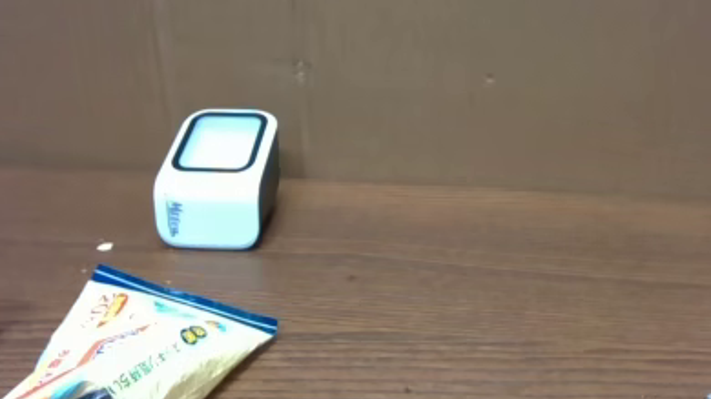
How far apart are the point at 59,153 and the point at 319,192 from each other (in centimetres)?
32.3

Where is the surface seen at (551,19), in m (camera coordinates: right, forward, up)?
(0.188, 0.555, 0.173)

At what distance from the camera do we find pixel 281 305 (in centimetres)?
44.2

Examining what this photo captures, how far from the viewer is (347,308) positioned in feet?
1.423

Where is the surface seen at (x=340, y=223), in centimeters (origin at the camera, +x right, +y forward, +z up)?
(-1.3, 56.1, -2.3)

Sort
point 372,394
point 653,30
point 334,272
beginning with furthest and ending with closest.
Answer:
point 653,30
point 334,272
point 372,394

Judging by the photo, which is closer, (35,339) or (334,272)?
(35,339)

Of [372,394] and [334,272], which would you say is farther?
[334,272]

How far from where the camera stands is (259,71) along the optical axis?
63.0cm

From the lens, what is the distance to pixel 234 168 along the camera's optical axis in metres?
0.517

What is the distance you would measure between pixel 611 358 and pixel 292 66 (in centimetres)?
41.6

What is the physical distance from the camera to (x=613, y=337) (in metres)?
0.390

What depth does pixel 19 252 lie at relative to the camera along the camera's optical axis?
0.527m

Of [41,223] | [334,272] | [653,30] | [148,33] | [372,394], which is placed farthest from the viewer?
[148,33]

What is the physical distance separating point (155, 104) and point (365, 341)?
401mm

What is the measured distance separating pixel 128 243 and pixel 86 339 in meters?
0.190

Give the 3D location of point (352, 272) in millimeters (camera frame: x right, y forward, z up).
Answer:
(-1, 481, -59)

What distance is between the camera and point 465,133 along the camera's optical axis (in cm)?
61.7

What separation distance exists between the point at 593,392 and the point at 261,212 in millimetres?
304

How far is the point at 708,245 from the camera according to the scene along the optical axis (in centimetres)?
50.1

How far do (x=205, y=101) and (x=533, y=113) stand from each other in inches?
13.73

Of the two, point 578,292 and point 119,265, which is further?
point 119,265

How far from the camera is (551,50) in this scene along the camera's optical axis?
1.856 ft
